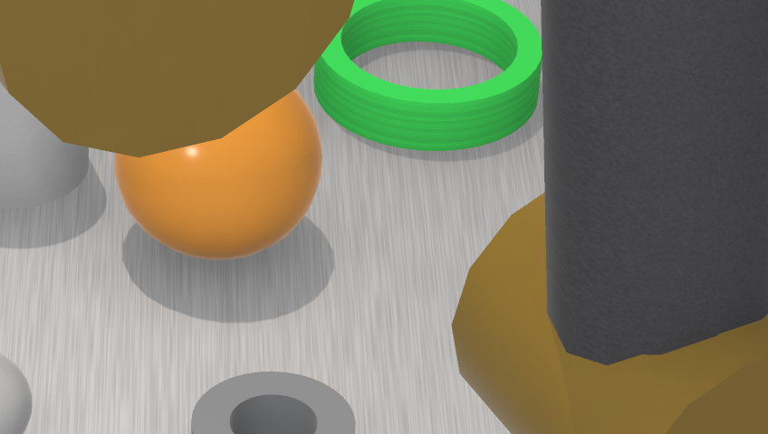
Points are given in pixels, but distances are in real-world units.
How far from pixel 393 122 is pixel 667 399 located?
0.422 metres

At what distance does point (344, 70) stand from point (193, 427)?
9.50 inches

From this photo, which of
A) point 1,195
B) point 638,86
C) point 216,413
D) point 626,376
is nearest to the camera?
point 638,86

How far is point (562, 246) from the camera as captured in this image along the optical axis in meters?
0.932

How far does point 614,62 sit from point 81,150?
45.8 cm

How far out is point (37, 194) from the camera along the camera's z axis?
4.205 ft

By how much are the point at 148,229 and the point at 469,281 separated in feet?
0.893

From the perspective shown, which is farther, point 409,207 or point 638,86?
point 409,207

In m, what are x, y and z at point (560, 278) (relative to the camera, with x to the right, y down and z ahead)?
(0.052, 0.018, 0.942)

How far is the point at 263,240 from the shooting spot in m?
1.236

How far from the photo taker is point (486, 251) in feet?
3.253

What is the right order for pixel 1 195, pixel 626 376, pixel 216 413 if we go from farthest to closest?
pixel 1 195, pixel 216 413, pixel 626 376

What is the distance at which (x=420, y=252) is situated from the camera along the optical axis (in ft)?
4.174

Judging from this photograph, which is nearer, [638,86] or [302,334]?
[638,86]

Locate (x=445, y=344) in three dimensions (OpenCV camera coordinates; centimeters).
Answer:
(2.4, 4.9, 122.4)

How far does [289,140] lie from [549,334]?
0.284 metres

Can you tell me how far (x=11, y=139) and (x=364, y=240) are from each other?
0.147 meters

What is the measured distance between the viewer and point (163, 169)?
1.216m

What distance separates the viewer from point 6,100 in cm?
125.2

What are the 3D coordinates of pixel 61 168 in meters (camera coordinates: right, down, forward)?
(-0.130, -0.020, 1.282)

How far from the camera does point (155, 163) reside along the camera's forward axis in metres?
1.218

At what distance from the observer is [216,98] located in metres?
0.747

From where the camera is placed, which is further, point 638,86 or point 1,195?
point 1,195
